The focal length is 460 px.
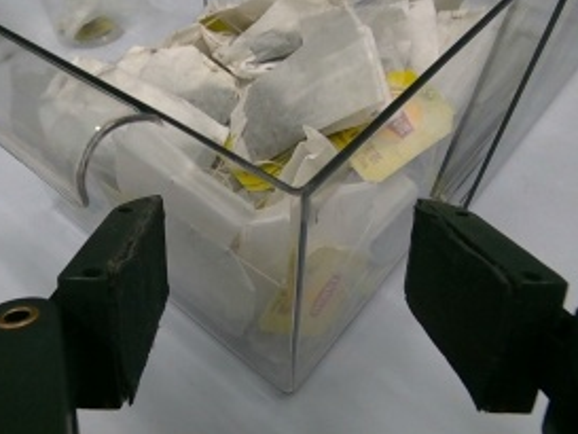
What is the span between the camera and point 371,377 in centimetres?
15.7

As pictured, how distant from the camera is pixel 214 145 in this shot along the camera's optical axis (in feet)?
0.260

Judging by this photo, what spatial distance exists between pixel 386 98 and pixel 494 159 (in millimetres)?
115

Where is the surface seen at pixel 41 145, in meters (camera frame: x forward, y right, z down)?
(0.105, -0.060, -0.017)

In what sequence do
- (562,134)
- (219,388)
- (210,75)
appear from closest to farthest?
1. (219,388)
2. (210,75)
3. (562,134)

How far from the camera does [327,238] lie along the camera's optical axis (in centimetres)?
9.0

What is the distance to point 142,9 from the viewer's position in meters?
0.349

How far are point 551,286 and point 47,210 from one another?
19.9 centimetres

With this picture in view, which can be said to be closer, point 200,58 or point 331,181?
point 331,181

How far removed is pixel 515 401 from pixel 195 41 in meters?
0.177

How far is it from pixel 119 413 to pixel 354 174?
0.114 m

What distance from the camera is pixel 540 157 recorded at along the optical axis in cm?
23.8

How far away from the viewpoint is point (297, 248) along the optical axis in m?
0.082

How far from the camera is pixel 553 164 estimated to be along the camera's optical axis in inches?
9.25

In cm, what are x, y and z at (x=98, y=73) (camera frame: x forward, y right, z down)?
(15.7, -6.7, -5.1)

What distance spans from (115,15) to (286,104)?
0.725 ft

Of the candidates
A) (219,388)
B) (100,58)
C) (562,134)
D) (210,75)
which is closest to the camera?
(219,388)

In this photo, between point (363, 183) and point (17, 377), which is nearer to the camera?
point (17, 377)

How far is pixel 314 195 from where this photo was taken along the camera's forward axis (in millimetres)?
72

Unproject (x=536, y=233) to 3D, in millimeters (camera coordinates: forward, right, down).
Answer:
(203, 104, 7)

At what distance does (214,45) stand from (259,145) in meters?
0.065

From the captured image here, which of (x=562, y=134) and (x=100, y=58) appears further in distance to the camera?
(x=100, y=58)

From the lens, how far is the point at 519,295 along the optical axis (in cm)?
7.0
